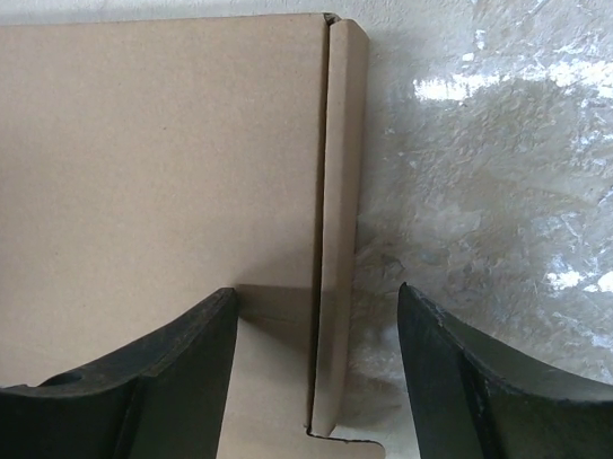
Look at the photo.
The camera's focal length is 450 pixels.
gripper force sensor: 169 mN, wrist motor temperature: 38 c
[request] Ranking the surface at (409, 301) and the box near (142, 166) by distance from the camera, which comes out farther?
[reply] box near (142, 166)
[request] Work out how far the surface at (72, 106) is from the camera's viewpoint. Use centimeters. Digits only.
[reply] 15.8
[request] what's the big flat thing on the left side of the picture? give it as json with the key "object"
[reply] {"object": "brown cardboard box"}
[request] Under 30 centimeters from the camera, the surface at (305, 139)? Yes or no?
[reply] Yes.
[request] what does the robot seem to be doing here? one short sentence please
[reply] it seems to be lining up its gripper to grab or fold the edge of a piece of cardboard.
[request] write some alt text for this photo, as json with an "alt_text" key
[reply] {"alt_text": "two black gripper fingers on either side of the edge of brown cardboard, above a shiny grey surface"}
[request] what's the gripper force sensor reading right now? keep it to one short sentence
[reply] the gripper force sensor reads 169 mN.
